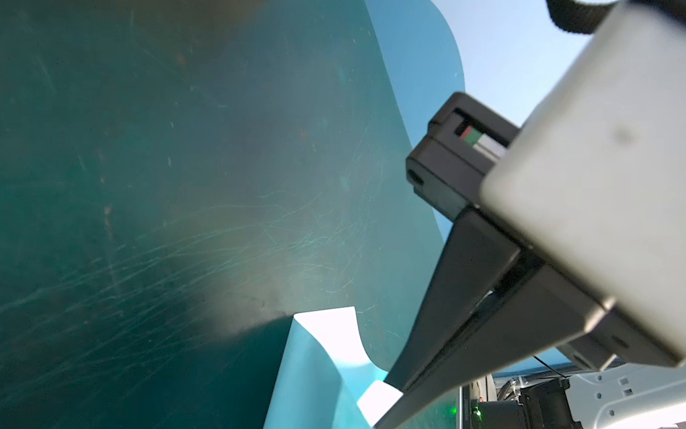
closest between the point at <252, 391> and the point at <32, 248> - The point at <32, 248>
depth of the point at <184, 151> - 12.9cm
farther-by the point at <555, 389> vs the point at <119, 401> - 31.6cm
the point at <22, 162> camera distance - 8.3cm
